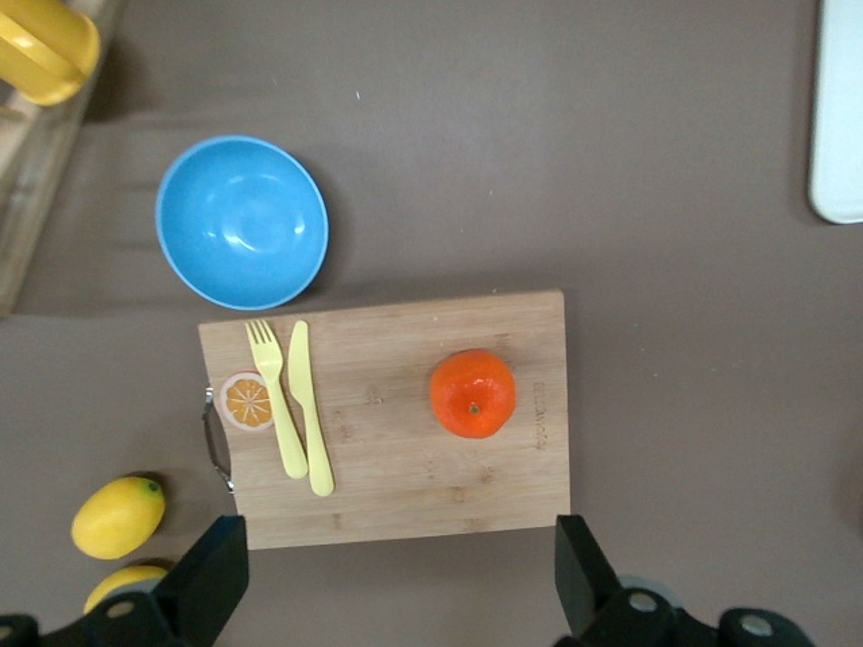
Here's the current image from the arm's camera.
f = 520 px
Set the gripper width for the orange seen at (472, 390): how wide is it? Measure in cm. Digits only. 7.2
